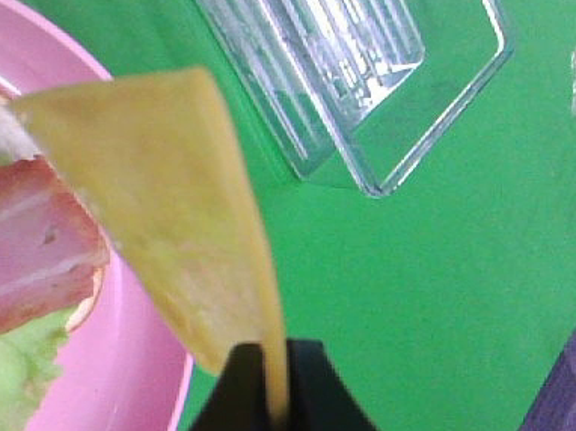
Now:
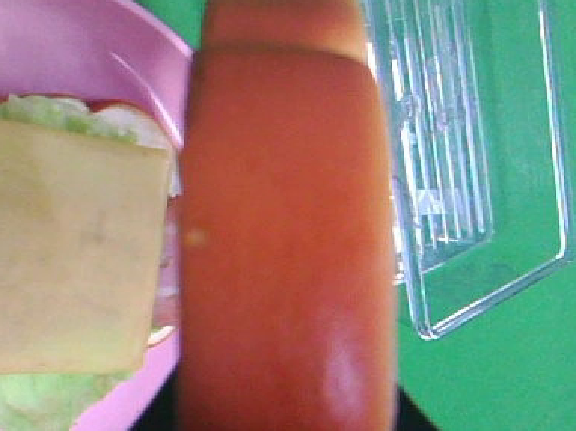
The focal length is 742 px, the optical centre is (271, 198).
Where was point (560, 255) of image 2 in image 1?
[499, 50]
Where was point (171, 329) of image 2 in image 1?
[90, 302]
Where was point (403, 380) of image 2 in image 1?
[377, 238]
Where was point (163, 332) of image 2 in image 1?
[82, 309]
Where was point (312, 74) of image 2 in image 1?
out of view
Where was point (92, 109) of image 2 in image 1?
out of view
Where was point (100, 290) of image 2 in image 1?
out of view
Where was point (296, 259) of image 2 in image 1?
out of view
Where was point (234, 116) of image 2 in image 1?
out of view
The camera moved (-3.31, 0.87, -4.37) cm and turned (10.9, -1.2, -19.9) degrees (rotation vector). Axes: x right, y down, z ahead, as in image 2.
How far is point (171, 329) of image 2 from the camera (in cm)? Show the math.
Match in image 1: (90, 302)
Lens distortion: small
With the camera's turn undone = (90, 302) rotated by (-10.9, 1.2, 19.9) degrees = (50, 379)
Shift in x = 50 - 171 = -121 px
Pixels from centre = 50 - 271 = -221 px
Depth = (focal length × move right - pixels from centre × move ahead) / shift = (742 × (-3.31) - (-221) × (-4.37)) / (-121) = (-2456.02 - 965.77) / (-121) = -3421.79 / (-121) = 28.3 cm
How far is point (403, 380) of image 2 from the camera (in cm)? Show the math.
Match in image 1: (377, 238)
Lens distortion: small
With the camera's turn undone = (377, 238) rotated by (-10.9, 1.2, 19.9) degrees = (351, 419)
Shift in x = 351 - 403 = -52 px
Pixels from centre = 351 - 271 = 80 px
Depth = (focal length × move right - pixels from centre × move ahead) / shift = (742 × (-3.31) - 80 × (-4.37)) / (-52) = (-2456.02 - (-349.6)) / (-52) = -2106.42 / (-52) = 40.5 cm
